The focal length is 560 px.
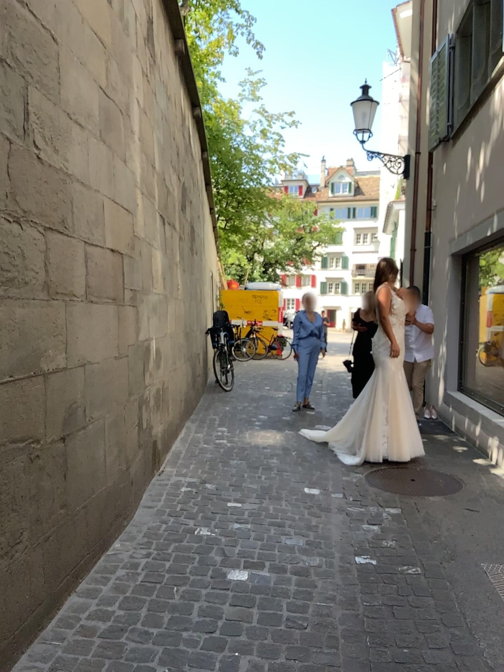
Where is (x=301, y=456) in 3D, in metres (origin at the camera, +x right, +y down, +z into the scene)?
(0.43, 1.08, 4.96)

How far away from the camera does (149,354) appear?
406 centimetres

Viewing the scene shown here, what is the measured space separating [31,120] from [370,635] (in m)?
2.49

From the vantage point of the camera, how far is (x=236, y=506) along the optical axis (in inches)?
143

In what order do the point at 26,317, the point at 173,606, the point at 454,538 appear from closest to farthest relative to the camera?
the point at 26,317
the point at 173,606
the point at 454,538

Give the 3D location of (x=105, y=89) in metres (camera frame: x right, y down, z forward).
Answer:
(-0.83, -1.37, 3.14)

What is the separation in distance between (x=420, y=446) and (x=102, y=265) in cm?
322

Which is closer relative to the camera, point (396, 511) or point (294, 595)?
point (294, 595)

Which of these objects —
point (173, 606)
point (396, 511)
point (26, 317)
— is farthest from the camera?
point (396, 511)

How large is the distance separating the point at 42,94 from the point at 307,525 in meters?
2.68

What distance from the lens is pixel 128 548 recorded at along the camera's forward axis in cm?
296

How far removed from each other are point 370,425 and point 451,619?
2.54 m

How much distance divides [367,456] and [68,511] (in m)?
2.98

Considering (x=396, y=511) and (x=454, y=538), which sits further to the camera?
(x=396, y=511)

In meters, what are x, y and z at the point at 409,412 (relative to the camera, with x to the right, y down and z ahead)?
(1.37, 0.68, 4.92)

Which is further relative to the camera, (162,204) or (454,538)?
(162,204)

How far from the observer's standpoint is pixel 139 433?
377 cm

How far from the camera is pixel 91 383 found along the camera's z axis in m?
2.82

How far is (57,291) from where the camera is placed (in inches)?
96.1

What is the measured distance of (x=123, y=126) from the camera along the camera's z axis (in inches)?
137

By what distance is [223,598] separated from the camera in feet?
8.27

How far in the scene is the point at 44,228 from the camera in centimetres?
233

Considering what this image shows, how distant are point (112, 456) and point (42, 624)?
1019mm
